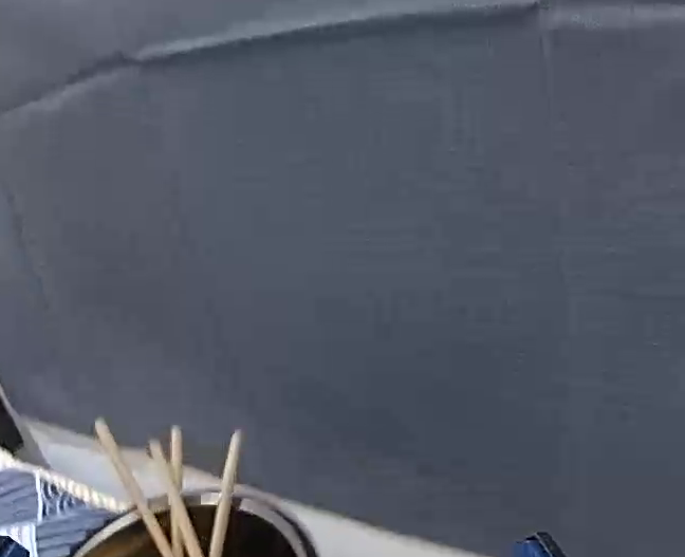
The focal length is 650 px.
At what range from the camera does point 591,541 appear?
1.044 ft

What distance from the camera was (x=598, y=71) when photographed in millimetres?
219

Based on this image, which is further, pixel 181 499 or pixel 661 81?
pixel 181 499

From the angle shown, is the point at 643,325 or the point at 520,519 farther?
the point at 520,519

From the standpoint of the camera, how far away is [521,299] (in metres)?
0.28

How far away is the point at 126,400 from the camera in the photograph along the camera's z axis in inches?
19.34

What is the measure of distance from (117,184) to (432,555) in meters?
0.30

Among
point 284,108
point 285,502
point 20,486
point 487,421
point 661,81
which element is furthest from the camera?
point 20,486

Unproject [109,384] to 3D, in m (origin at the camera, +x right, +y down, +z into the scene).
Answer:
(-0.187, 0.083, 0.495)

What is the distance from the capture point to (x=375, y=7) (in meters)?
0.25

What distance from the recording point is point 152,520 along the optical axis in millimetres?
235

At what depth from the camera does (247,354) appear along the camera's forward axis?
0.39 metres

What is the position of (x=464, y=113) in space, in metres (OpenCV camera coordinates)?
(0.050, -0.067, 0.253)

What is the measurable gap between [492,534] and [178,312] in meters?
0.24

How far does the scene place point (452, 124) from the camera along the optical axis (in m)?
0.26

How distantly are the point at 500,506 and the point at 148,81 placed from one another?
0.990 ft

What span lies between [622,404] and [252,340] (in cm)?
21.1

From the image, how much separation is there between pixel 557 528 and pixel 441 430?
8.8 cm

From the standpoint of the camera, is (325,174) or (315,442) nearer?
(325,174)

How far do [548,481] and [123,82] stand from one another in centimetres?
31.2

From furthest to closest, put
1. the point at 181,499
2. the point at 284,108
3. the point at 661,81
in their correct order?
the point at 284,108 → the point at 181,499 → the point at 661,81

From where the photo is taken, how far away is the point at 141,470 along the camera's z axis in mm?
531

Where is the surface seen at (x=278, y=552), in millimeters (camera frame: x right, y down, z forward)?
(-23, 102, 227)
